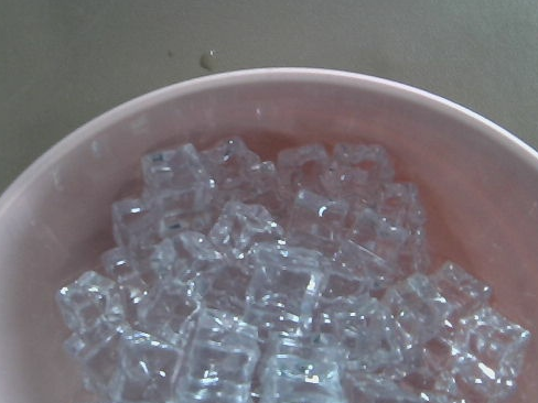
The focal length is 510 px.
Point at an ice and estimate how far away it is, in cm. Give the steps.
Pixel: (244, 226)
Edge pixels: (233, 258), (263, 207)
Size in the image = sqrt((263 - 233)^2 + (258 - 207)^2) = 59 px
Real size: about 2.2 cm
Distance from the camera = focal length * real size / size in the image = 510 * 2.2 / 59 = 19.0 cm
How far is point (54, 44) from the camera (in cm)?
23.6
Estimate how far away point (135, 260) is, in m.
0.19
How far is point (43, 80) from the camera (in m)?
0.24
